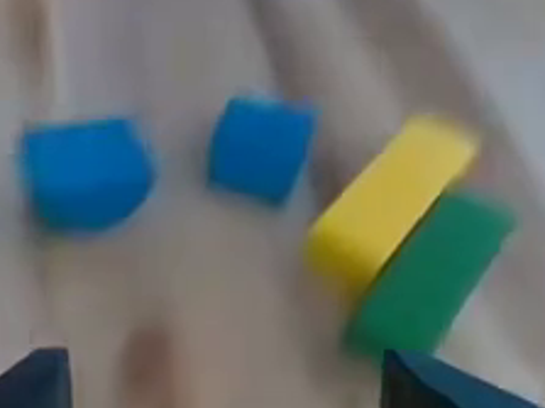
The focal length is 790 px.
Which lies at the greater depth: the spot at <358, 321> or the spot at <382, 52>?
the spot at <382, 52>
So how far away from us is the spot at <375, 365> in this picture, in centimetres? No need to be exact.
23cm
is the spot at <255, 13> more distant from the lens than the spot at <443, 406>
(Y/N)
Y
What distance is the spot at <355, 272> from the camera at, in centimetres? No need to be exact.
25cm
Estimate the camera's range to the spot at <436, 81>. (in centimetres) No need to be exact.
34cm
